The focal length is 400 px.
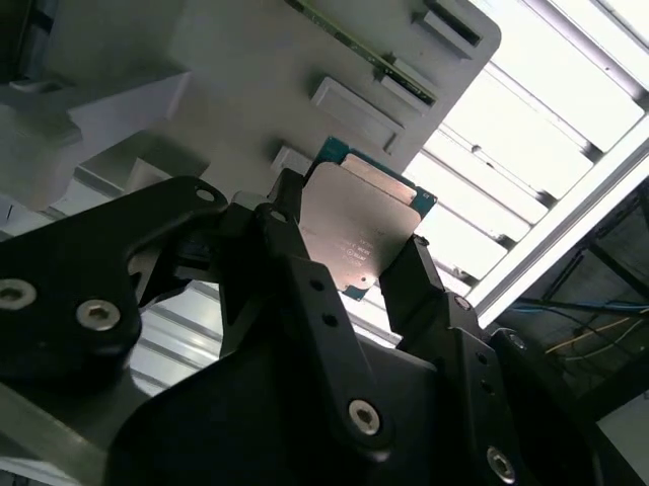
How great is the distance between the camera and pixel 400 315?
132 millimetres

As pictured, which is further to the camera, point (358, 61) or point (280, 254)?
point (358, 61)

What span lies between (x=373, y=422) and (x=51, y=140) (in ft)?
0.385

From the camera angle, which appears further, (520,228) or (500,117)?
(520,228)

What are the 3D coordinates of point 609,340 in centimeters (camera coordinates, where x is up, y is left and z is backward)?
(-35.1, -100.7, -139.3)

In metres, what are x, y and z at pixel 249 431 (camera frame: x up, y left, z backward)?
(-0.029, 0.011, -0.061)

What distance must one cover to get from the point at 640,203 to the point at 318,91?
45.79 inches

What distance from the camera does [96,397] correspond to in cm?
5.9

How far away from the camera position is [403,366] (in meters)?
0.086

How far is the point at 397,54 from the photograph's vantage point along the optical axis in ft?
0.743

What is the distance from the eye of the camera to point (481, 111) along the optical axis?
0.250m

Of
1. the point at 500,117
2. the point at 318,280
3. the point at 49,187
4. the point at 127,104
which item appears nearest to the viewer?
the point at 318,280

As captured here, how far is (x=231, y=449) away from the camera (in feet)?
0.188

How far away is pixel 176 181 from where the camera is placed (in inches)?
4.11

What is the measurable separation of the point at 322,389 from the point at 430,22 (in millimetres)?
198

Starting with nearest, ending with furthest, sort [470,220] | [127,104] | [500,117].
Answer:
[127,104] < [500,117] < [470,220]

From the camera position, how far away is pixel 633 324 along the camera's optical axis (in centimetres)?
135.5

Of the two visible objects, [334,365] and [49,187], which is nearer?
[334,365]

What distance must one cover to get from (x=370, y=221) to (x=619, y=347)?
168.4cm

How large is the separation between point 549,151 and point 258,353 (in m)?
0.259

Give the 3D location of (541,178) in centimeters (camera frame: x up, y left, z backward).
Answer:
(4.2, -14.8, -27.0)

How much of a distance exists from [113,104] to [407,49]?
0.157 meters

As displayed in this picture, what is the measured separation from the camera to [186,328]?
33.3cm
